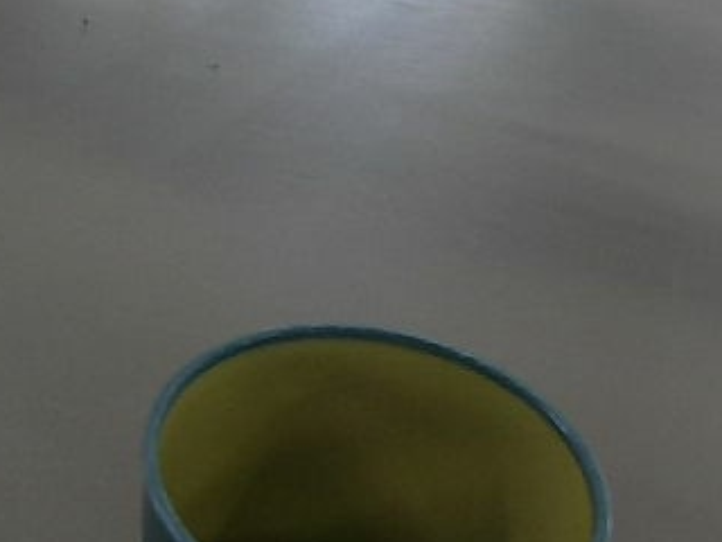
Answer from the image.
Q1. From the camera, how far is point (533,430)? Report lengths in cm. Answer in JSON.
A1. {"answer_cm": 20.1}

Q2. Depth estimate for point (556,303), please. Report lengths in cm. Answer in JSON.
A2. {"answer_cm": 44.4}

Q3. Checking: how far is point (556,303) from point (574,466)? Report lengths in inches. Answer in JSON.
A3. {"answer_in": 10.3}

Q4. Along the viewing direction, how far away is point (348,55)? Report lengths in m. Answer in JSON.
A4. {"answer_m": 0.679}

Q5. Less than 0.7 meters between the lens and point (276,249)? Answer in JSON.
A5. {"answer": true}

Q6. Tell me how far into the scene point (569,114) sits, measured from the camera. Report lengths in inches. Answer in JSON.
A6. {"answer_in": 25.9}

